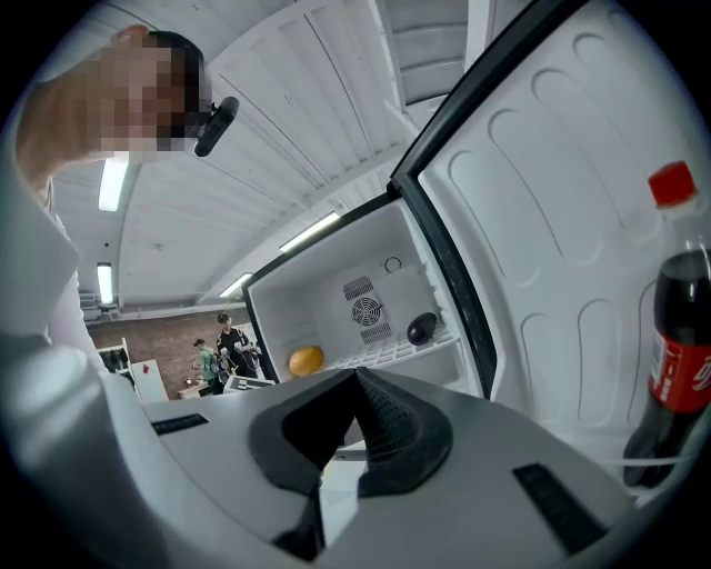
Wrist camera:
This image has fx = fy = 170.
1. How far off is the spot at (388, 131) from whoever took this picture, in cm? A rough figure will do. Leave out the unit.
165
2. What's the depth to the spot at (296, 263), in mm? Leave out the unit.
325
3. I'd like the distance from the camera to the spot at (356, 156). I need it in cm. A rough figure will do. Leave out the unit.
191
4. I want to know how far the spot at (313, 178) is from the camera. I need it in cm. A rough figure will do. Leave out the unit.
201
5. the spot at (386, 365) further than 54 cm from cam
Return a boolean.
False
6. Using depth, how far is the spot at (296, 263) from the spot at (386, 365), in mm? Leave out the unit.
251
